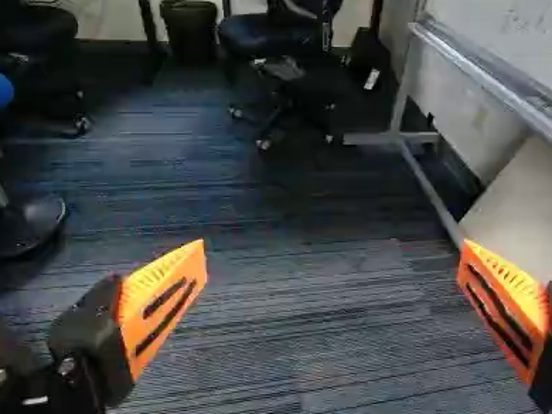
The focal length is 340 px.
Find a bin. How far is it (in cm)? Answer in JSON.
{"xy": [190, 33], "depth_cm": 246.8}
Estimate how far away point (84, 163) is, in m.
1.58
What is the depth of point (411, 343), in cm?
105.9
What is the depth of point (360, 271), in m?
1.25
